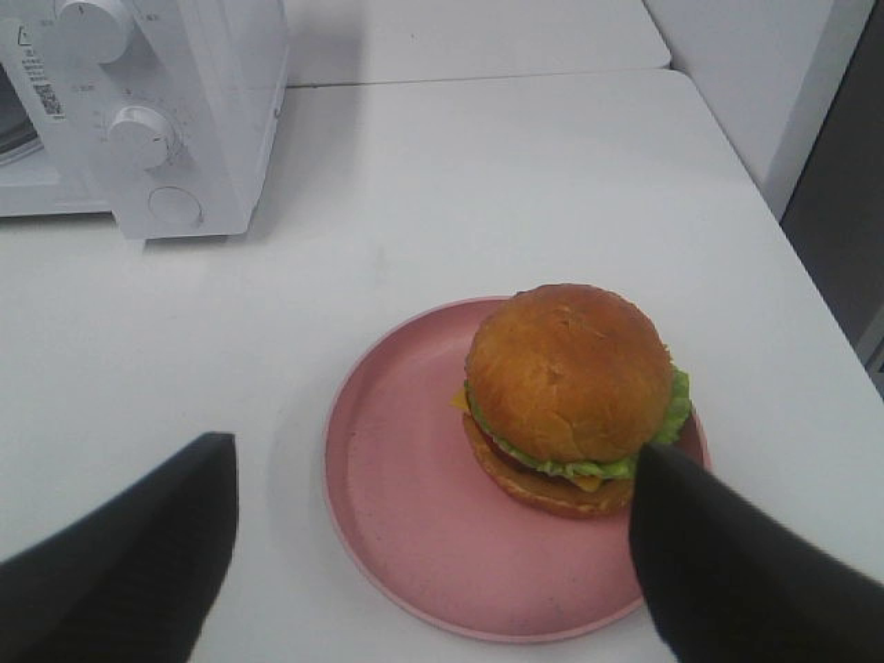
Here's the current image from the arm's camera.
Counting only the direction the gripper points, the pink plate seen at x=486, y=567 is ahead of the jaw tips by 16.8 cm.
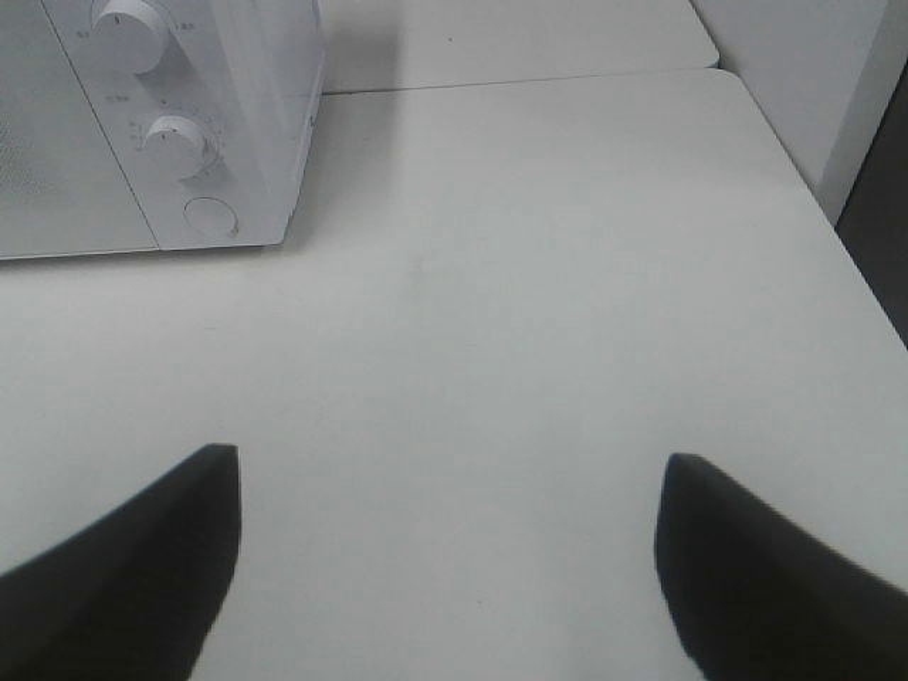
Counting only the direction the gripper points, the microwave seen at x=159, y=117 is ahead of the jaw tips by 36.5 cm.
